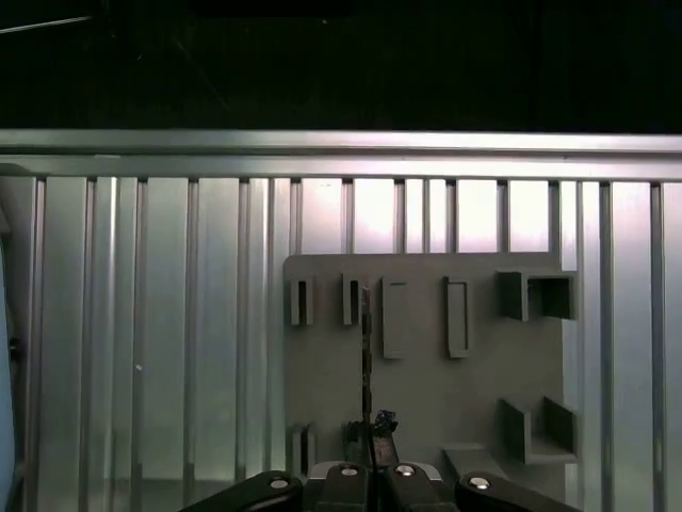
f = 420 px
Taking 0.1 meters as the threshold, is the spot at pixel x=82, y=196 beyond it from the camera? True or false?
true
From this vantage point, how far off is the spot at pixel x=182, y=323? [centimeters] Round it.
approximately 32 centimeters
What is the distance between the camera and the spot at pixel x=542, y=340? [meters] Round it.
approximately 0.31 meters
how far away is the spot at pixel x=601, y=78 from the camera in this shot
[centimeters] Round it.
approximately 110 centimeters
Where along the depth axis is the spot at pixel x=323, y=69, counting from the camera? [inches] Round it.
approximately 43 inches
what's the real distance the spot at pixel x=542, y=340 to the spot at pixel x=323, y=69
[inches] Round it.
approximately 38 inches
